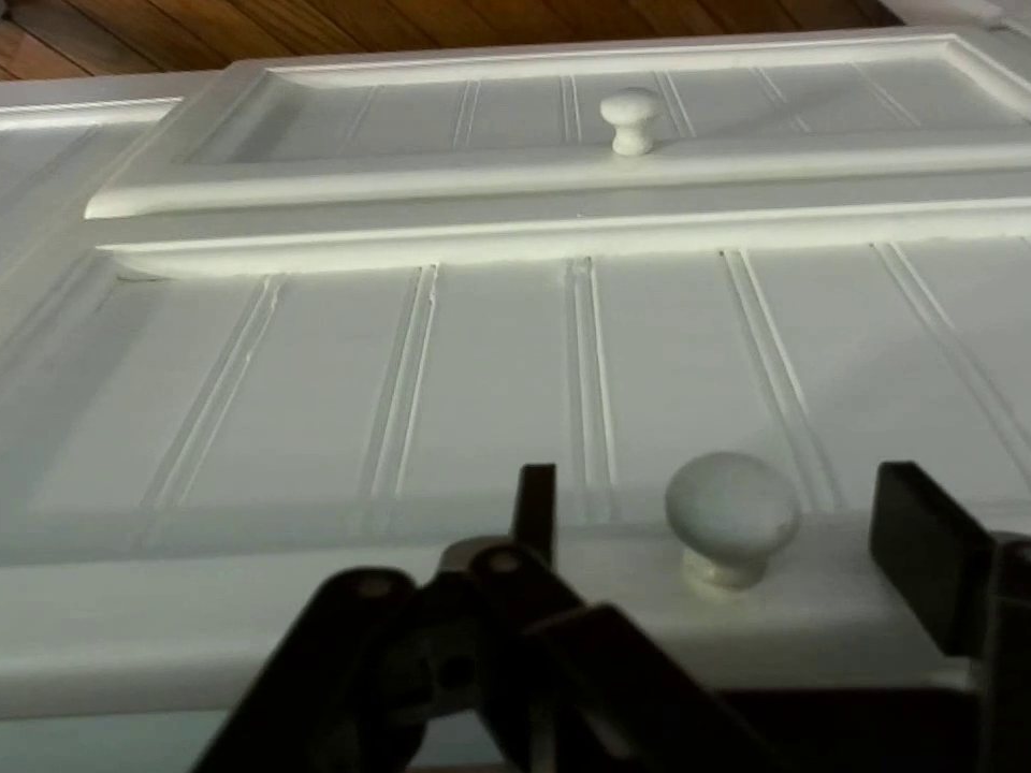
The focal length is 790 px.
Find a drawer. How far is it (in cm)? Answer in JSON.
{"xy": [502, 377], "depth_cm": 24.5}
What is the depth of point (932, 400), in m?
0.227
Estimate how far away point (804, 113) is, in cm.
42.9
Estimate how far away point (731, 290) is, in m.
0.283
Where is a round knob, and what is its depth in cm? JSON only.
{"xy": [732, 509], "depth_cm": 16.2}
